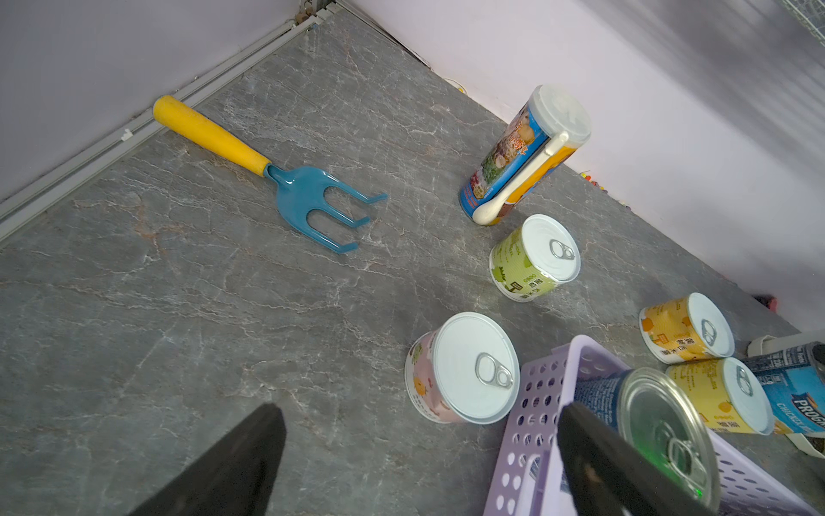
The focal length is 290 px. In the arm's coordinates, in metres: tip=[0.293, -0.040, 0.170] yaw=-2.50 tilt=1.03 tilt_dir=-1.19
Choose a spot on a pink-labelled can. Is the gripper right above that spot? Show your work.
Pink-labelled can: at (464, 366)
Where the gripper would land: (336, 423)
Gap right in the picture ≈ 0.081 m
Gap up in the picture ≈ 0.035 m
Picture right, in the arm's axes = (cos(yaw), sin(yaw)) = (cos(-2.50), sin(-2.50)) = (-0.801, -0.598)
Picture up, in the arm's axes = (-sin(yaw), cos(yaw)) = (0.598, -0.801)
Move = gap right · picture right + gap up · picture up = 0.081 · (-0.801, -0.598) + 0.035 · (0.598, -0.801) = (-0.044, -0.076) m
New position = tip + move = (0.293, -0.040) + (-0.044, -0.076) = (0.249, -0.116) m
Distance to move = √((-0.044)² + (-0.076)²) = 0.088 m
Lined up (within 0.02 m)? 0.088 ≥ 0.02, so no
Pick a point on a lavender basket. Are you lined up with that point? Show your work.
Lavender basket: at (535, 402)
Where the gripper would land: (336, 423)
Gap right in the picture ≈ 0.165 m
Gap up in the picture ≈ 0.014 m
Picture right, in the arm's axes = (cos(yaw), sin(yaw)) = (cos(-2.50), sin(-2.50)) = (-0.801, -0.598)
Picture up, in the arm's axes = (-sin(yaw), cos(yaw)) = (0.598, -0.801)
Move = gap right · picture right + gap up · picture up = 0.165 · (-0.801, -0.598) + 0.014 · (0.598, -0.801) = (-0.124, -0.110) m
New position = tip + move = (0.293, -0.040) + (-0.124, -0.110) = (0.169, -0.150) m
Distance to move = √((-0.124)² + (-0.110)²) = 0.166 m
Lined up (within 0.02 m)? 0.166 ≥ 0.02, so no
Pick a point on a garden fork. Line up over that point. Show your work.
Garden fork: at (267, 170)
Where the gripper would land: (336, 423)
Gap right in the picture ≈ -0.093 m
Gap up in the picture ≈ 0.199 m
Picture right, in the arm's axes = (cos(yaw), sin(yaw)) = (cos(-2.50), sin(-2.50)) = (-0.801, -0.598)
Picture up, in the arm's axes = (-sin(yaw), cos(yaw)) = (0.598, -0.801)
Move = gap right · picture right + gap up · picture up = -0.093 · (-0.801, -0.598) + 0.199 · (0.598, -0.801) = (0.193, -0.104) m
New position = tip + move = (0.293, -0.040) + (0.193, -0.104) = (0.486, -0.144) m
Distance to move = √(0.193² + (-0.104)²) = 0.219 m
Lined up already (within 0.02 m)? 0.219 ≥ 0.02, so no
